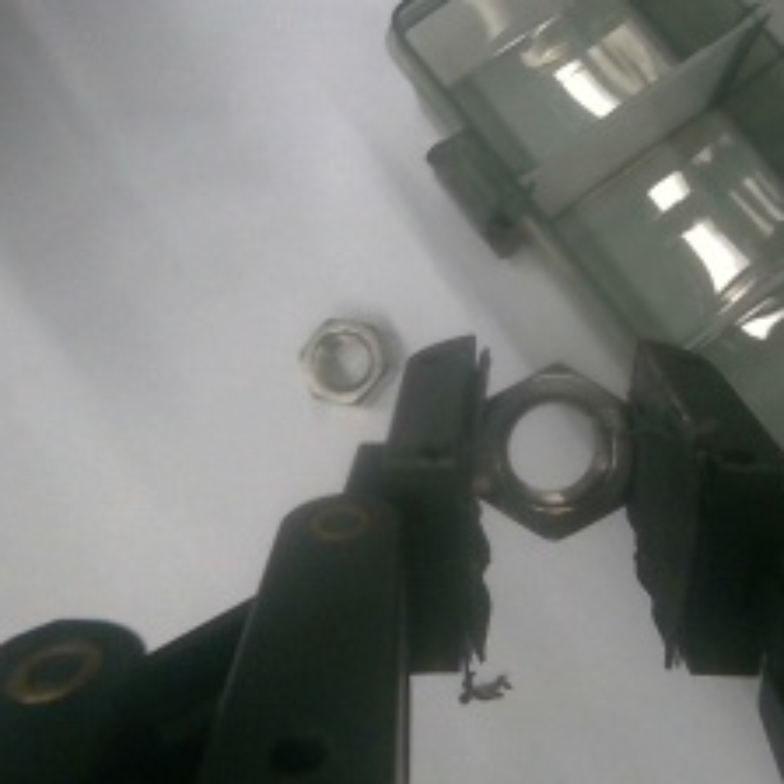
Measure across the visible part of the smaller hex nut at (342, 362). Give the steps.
Physical size ≈ 2.1 cm
Edge pixels: (302, 362), (386, 362)
Size in the image = 386 − 302 = 84 px
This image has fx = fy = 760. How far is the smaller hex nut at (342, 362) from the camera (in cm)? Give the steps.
Depth = focal length × physical size / size in the image = 760 × 2.1 / 84 = 19.0 cm
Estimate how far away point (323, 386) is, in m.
0.188
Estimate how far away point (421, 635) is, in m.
0.072
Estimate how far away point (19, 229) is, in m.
0.209
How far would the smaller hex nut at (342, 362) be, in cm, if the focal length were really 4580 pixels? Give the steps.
Depth = focal length × physical size / size in the image = 4580 × 2.1 / 84 = 114.5 cm
